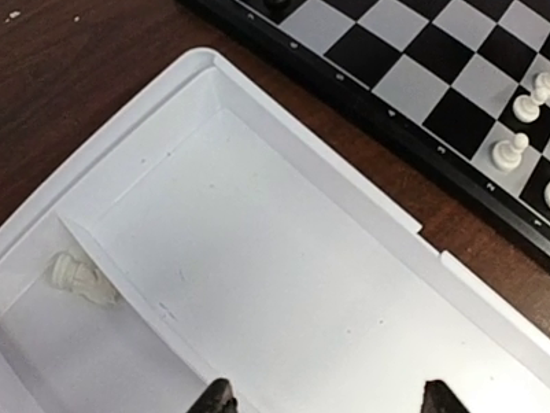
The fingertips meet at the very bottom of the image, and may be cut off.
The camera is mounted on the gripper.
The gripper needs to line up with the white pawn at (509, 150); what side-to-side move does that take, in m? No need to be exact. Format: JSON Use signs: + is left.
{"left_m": -0.09}

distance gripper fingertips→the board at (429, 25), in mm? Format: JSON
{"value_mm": 222}

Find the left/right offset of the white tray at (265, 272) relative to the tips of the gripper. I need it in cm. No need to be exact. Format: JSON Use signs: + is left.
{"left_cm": 3}

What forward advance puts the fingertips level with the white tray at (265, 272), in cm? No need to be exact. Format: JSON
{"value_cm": 11}

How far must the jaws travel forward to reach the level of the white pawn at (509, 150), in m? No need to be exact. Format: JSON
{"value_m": 0.14}

